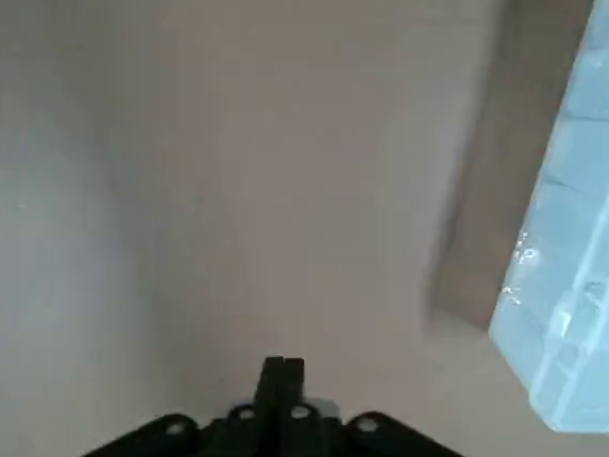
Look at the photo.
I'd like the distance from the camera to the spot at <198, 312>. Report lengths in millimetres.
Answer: It's about 395 millimetres away.
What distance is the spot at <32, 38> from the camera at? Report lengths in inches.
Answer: Its depth is about 12.1 inches.
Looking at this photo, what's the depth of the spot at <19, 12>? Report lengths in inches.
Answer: 11.8 inches, roughly.
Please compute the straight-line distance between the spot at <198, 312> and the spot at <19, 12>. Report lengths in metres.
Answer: About 0.277 metres apart.
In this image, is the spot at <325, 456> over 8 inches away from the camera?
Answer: nope
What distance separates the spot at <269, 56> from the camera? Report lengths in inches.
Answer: 12.5 inches from the camera.
